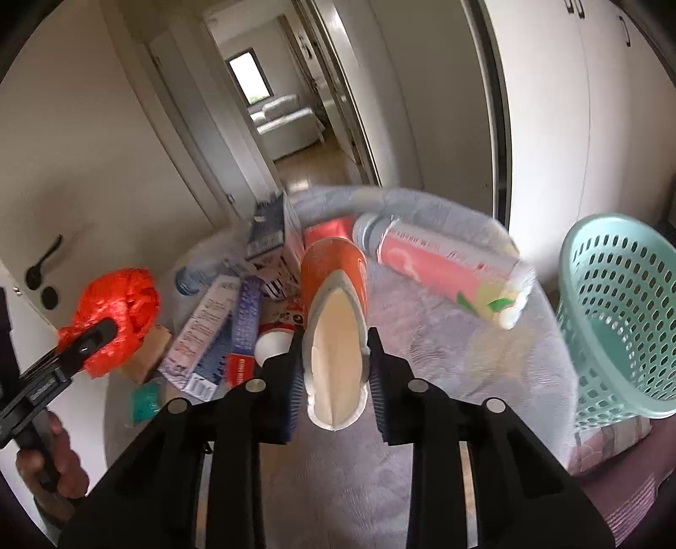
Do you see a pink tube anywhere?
Yes.
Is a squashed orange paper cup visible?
Yes.
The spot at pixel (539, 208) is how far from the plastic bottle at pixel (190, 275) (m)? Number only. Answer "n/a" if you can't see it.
0.757
